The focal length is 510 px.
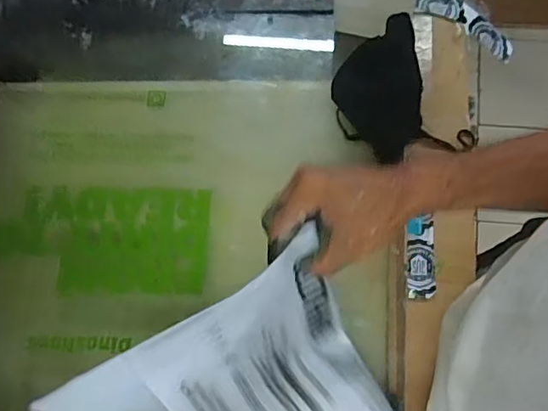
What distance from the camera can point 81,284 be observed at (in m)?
0.566

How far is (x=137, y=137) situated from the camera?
650mm

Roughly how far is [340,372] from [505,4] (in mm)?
1404

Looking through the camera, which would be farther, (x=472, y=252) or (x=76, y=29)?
(x=76, y=29)

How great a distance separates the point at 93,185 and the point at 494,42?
0.533 m

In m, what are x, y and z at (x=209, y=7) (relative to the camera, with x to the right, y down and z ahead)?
(-0.079, -0.248, 0.706)

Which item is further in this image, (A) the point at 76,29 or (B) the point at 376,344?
(A) the point at 76,29

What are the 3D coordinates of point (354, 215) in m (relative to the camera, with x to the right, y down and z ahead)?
(0.060, 0.009, 0.371)

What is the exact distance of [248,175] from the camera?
62.5 centimetres

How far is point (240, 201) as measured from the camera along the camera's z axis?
61.7cm

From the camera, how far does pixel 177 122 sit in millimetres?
656

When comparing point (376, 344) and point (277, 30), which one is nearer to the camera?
point (376, 344)

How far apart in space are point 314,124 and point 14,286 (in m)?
0.397

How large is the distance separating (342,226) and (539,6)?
148.1 centimetres

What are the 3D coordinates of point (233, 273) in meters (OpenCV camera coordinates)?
(-0.046, 0.083, 0.598)

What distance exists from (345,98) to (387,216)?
0.284 metres

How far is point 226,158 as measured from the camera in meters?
0.631

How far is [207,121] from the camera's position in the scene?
65.5 cm

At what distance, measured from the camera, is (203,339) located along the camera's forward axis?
383 mm

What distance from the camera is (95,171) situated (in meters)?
0.634

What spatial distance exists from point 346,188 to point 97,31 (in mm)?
465
